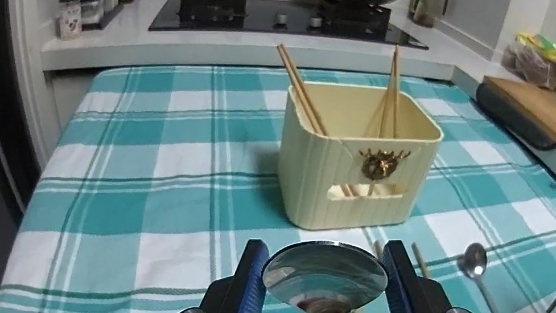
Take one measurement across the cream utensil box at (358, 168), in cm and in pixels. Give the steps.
Real span: about 17.7 cm
Edge pixels: (354, 226), (365, 86)
Span in the image = sqrt((365 - 354)^2 + (226 - 86)^2) = 140 px
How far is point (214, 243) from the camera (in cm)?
35.0
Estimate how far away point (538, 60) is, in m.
0.876
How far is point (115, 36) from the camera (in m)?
0.654
